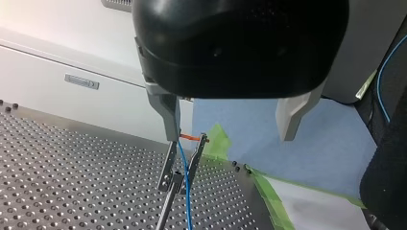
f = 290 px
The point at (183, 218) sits 43 cm from the camera.
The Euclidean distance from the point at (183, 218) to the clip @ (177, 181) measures 17 cm.
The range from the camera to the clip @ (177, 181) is 28 cm.
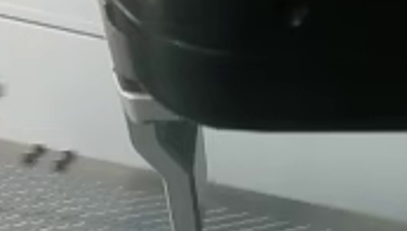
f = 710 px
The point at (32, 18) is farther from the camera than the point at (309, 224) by 54 cm.
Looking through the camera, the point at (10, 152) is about 72 cm away.
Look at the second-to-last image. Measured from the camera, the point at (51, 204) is 37 cm away.
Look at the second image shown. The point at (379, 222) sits 70 cm from the camera.
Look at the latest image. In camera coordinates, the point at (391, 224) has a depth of 70 cm.
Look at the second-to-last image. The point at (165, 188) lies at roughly 28 cm from the camera.
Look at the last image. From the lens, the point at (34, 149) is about 73 cm away.
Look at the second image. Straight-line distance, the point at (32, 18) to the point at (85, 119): 18 cm.
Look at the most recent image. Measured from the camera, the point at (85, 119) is 123 cm away.
